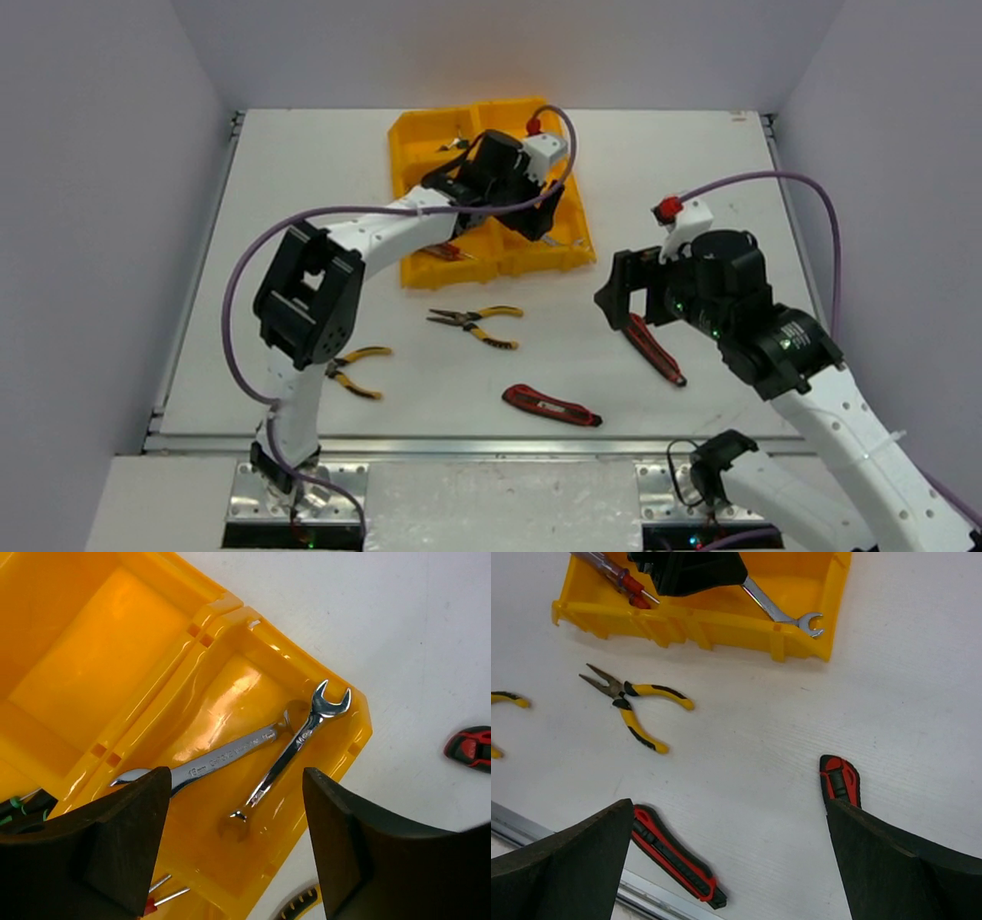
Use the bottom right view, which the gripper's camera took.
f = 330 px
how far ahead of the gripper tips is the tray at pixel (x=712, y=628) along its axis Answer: 9.6 inches
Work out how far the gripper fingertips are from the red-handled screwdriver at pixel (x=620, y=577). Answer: 14.5 inches
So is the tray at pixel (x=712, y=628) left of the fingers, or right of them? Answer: left
